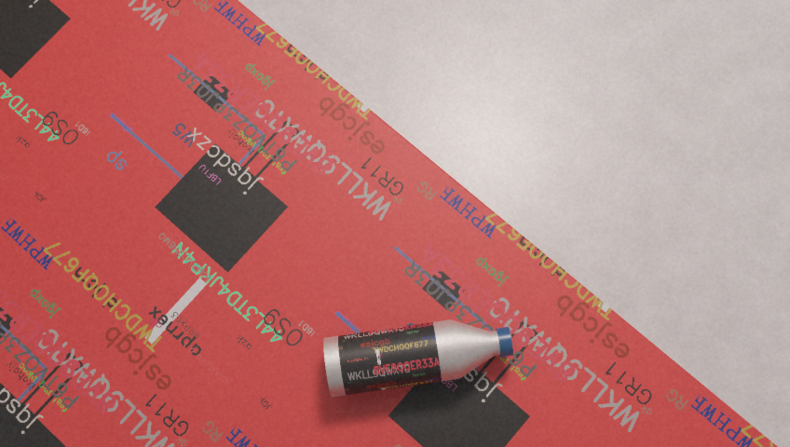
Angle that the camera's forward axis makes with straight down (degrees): 12°
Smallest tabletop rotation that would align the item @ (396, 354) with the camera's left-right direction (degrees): 8°
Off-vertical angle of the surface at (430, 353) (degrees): 84°
